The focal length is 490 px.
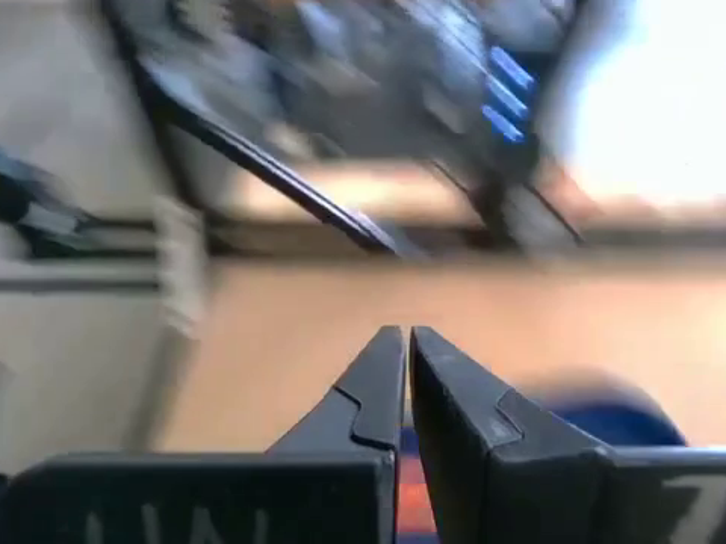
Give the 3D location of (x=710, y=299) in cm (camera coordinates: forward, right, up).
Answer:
(56.5, 40.5, -3.3)

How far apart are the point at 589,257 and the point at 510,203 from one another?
0.408 feet

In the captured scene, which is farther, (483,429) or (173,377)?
(173,377)

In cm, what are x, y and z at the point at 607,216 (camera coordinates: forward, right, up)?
(64.8, 32.5, 7.3)

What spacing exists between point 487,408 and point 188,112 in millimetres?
486

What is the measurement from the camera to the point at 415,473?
0.46 m

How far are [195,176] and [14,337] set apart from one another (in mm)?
1504

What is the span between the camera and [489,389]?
7.5cm

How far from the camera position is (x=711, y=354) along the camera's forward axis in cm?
51.7

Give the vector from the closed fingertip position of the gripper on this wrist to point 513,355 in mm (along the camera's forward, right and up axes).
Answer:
(430, 154, -74)

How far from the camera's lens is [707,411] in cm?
47.5

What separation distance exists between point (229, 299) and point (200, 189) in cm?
15.0

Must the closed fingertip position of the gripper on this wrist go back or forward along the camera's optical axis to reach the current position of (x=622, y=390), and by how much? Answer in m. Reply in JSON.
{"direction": "forward", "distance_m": 0.388}

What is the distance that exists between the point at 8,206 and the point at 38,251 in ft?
0.26

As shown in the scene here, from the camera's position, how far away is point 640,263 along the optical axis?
1.996 feet

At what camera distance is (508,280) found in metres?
0.61

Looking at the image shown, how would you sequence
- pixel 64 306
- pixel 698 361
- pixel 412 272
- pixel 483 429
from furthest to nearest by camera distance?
pixel 64 306 > pixel 412 272 > pixel 698 361 > pixel 483 429

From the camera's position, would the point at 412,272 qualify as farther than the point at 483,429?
Yes

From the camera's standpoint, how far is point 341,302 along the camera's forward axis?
2.008ft

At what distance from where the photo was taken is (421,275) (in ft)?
2.07

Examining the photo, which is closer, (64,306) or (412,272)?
(412,272)

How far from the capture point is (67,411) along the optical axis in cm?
142.2

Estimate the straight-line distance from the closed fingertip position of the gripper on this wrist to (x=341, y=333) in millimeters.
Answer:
476

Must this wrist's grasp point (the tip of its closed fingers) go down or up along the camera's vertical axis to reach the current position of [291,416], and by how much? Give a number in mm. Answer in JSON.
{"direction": "down", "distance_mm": 132}

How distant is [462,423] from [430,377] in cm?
1.7

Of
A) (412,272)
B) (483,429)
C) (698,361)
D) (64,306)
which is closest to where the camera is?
(483,429)

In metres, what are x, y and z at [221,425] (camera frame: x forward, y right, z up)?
(0.513, -0.147, -0.160)
